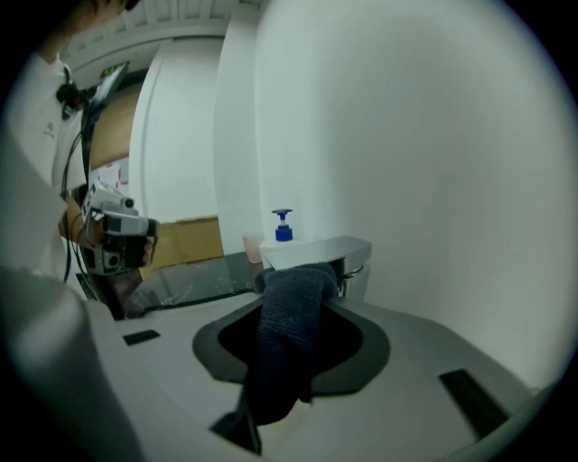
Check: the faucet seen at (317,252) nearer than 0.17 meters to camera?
yep
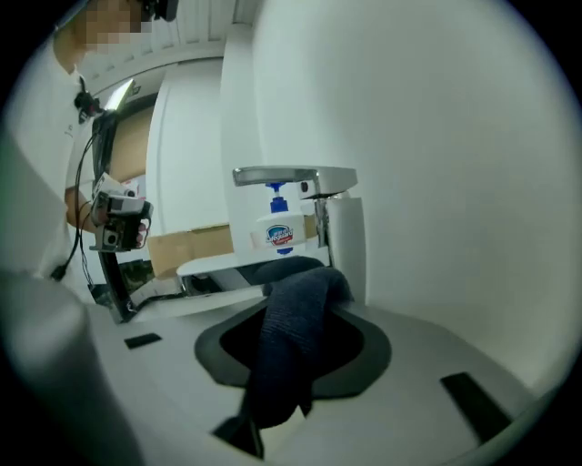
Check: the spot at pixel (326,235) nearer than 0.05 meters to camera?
nope
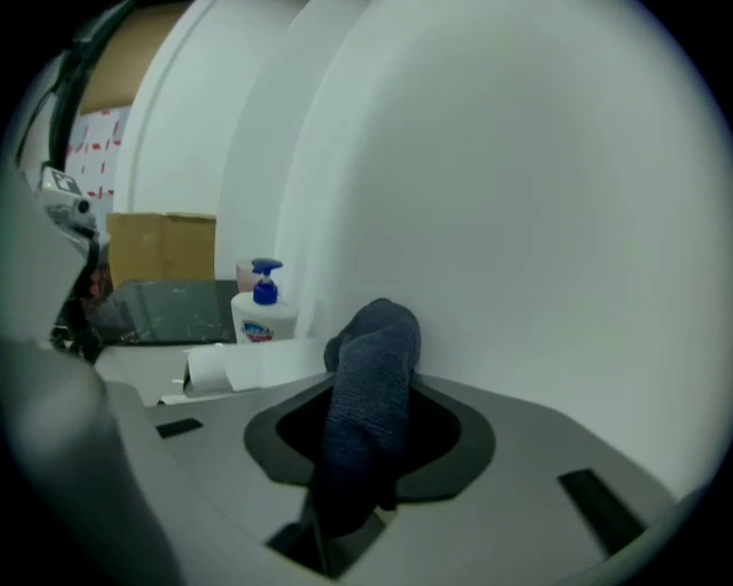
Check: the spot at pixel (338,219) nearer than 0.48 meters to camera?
yep
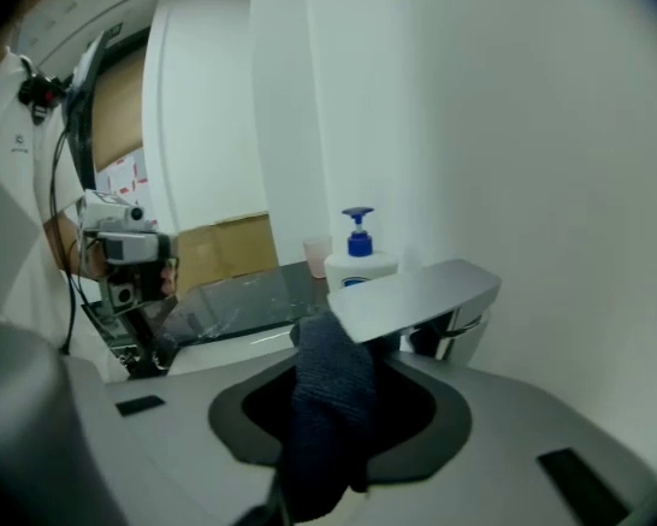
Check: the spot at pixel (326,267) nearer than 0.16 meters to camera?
nope
